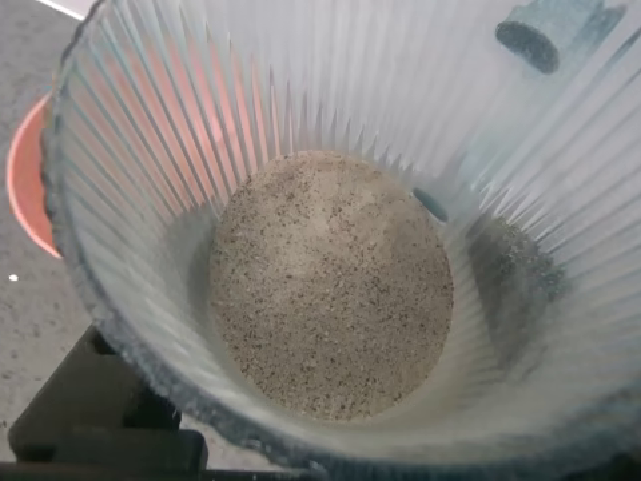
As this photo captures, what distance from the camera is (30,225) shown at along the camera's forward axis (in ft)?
0.799

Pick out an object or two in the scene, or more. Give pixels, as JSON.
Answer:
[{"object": "cup", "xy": [150, 201]}, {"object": "speckled beige-grey disc", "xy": [330, 289]}]

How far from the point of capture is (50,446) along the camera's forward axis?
6.5 centimetres

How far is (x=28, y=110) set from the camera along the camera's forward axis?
0.340 metres

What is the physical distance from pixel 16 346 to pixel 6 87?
213mm

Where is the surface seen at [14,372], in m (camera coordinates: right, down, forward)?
(-0.202, 0.087, 0.275)

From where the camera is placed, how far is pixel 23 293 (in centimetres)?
29.2

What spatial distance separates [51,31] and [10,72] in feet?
0.178

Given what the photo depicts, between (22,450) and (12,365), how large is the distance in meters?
0.267

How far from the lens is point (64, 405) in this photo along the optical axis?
71 millimetres

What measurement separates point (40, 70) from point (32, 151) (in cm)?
14.3

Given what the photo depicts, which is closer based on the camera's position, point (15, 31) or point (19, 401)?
point (19, 401)

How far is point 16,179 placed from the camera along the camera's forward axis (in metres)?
0.249

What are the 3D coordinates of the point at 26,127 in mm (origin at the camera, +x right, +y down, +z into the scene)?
(-181, -69, 258)

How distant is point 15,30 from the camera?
0.365 m

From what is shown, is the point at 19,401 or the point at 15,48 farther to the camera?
the point at 15,48

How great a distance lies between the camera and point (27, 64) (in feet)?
1.163
